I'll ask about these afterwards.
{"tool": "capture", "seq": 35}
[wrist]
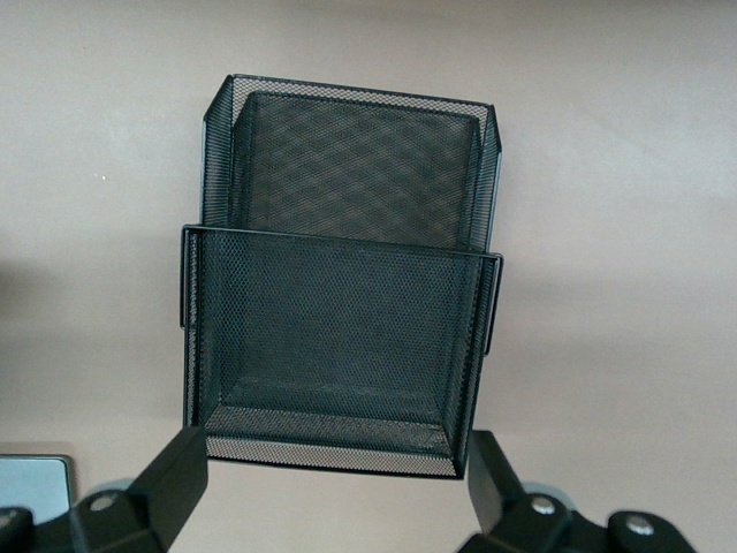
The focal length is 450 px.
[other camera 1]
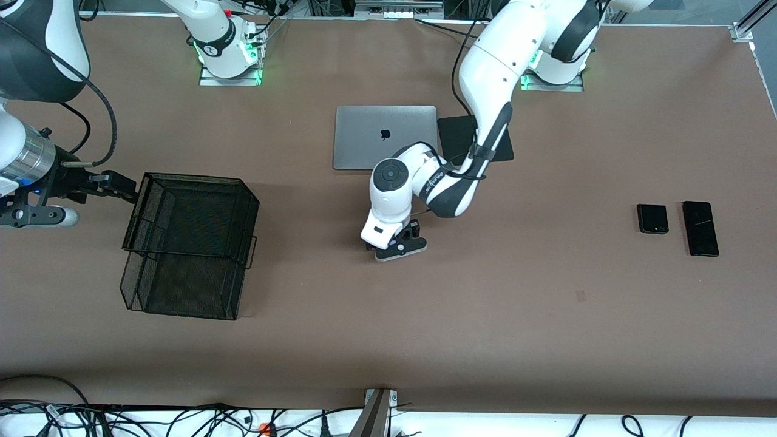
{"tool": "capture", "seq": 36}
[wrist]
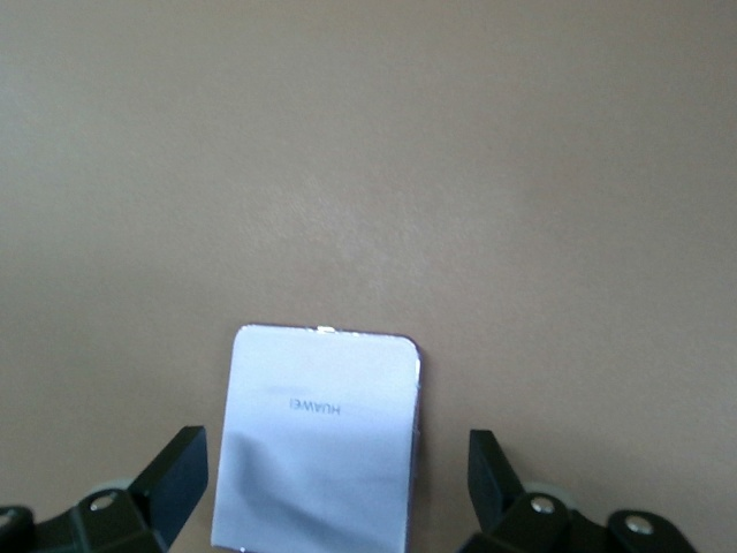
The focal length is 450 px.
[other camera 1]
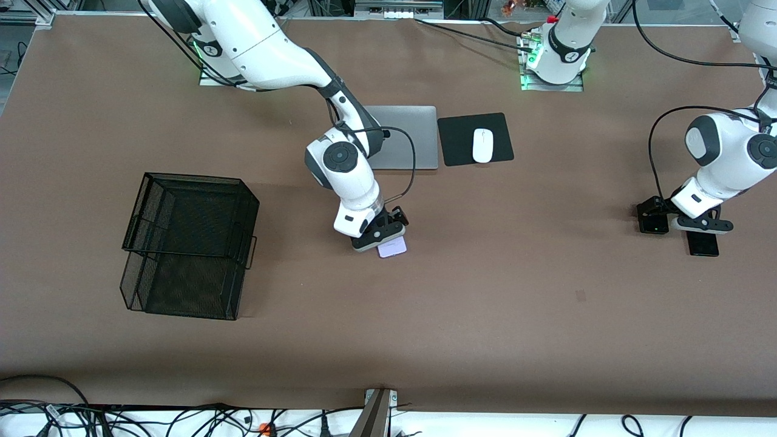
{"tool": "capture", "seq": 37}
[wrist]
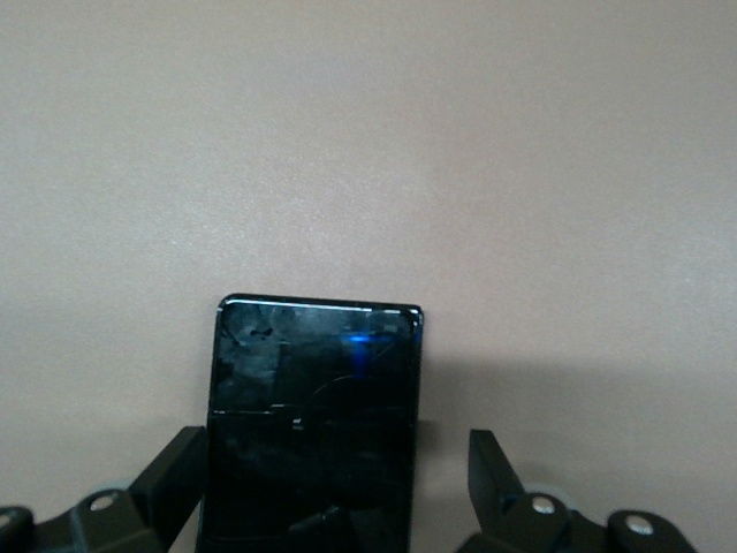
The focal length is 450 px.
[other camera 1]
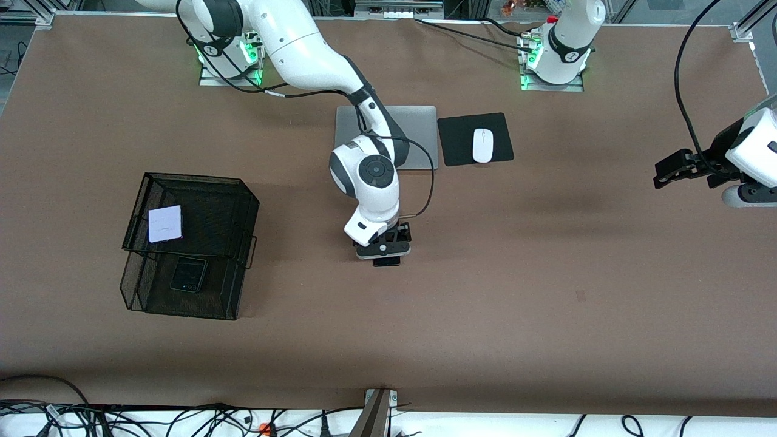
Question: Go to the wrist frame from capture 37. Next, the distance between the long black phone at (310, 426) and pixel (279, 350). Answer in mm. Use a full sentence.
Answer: The actual distance between the long black phone at (310, 426) and pixel (279, 350) is close to 28 mm.

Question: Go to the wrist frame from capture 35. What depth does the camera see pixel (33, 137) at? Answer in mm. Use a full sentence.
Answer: The camera is separated from pixel (33, 137) by 478 mm.

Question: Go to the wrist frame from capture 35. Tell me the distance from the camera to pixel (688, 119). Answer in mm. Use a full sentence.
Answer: The estimated depth of pixel (688, 119) from the camera is 484 mm.

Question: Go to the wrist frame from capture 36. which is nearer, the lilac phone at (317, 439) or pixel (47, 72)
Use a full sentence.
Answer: Of the lilac phone at (317, 439) and pixel (47, 72), nearest the camera position is the lilac phone at (317, 439).

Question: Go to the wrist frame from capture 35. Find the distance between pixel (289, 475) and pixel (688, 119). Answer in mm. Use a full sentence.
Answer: The vector from pixel (289, 475) to pixel (688, 119) has a length of 616 mm.

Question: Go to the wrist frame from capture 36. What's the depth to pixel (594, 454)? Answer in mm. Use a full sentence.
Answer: The camera sees pixel (594, 454) at a depth of 167 mm.

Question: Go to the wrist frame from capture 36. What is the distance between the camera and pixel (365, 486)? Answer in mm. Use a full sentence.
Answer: The camera sees pixel (365, 486) at a depth of 168 mm.

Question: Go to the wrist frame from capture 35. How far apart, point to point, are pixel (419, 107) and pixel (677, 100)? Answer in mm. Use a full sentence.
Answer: The direct distance between pixel (419, 107) and pixel (677, 100) works out to 282 mm.

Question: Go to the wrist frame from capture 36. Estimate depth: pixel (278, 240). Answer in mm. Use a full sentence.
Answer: Along the camera's viewing axis, pixel (278, 240) is 199 mm out.

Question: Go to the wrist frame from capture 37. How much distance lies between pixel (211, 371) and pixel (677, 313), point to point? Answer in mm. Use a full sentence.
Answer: The estimated distance from pixel (677, 313) to pixel (211, 371) is 177 mm.

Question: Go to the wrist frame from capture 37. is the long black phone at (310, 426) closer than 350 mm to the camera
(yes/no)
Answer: yes

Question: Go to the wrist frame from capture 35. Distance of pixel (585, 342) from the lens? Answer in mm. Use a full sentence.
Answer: The picture puts pixel (585, 342) at a depth of 525 mm.

